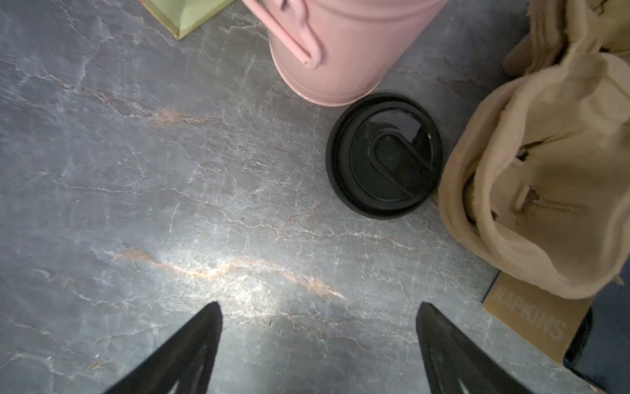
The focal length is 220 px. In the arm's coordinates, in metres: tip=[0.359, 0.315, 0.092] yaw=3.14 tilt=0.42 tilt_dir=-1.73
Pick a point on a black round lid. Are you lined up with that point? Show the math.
Black round lid: pixel (383, 155)
Spot straight below the gripper: (308, 251)
Offset right in the image: about 0.054 m
Offset up in the image: about 0.070 m
Image right, in the arm's axes = (cos(yaw), sin(yaw)) = (cos(3.14), sin(3.14)) = (-1.000, 0.002)
Image up, in the arm's axes = (-sin(yaw), cos(yaw)) = (-0.002, -1.000)
Move = offset right * image right + offset up * image up = 0.054 * (-1.000, 0.002) + 0.070 * (-0.002, -1.000) = (-0.054, -0.070) m
Target = tip + move = (0.359, 0.315) + (-0.054, -0.070) = (0.305, 0.245) m
Distance to move = sqrt((-0.054)^2 + (-0.070)^2) = 0.088 m
Lined up (within 0.02 m)? 0.088 >= 0.02, so no
